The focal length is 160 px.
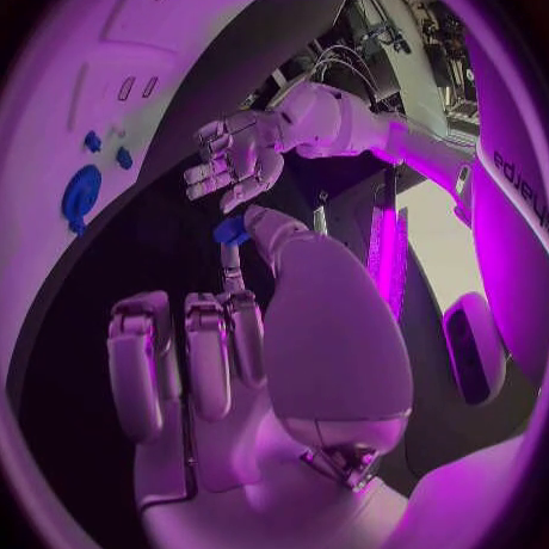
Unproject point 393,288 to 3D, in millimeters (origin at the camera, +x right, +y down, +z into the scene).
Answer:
(398, 35, 455)

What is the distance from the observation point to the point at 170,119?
0.663 ft

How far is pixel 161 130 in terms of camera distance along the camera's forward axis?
20.4 cm

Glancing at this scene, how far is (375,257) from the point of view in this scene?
51.9 cm

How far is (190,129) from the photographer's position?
0.312m

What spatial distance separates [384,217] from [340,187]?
2.675 m

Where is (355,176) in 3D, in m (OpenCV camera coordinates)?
(1.535, -1.500, 2.640)

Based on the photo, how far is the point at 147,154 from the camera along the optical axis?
0.217 metres

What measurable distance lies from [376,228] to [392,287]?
0.191m

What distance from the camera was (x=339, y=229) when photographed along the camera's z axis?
2485mm

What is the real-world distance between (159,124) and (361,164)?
10.893ft

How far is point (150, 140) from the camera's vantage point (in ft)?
0.636

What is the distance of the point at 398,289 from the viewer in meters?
0.444

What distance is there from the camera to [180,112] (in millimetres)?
214

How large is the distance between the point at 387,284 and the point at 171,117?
677mm

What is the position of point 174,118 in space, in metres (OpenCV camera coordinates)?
(-0.185, -0.236, 0.213)
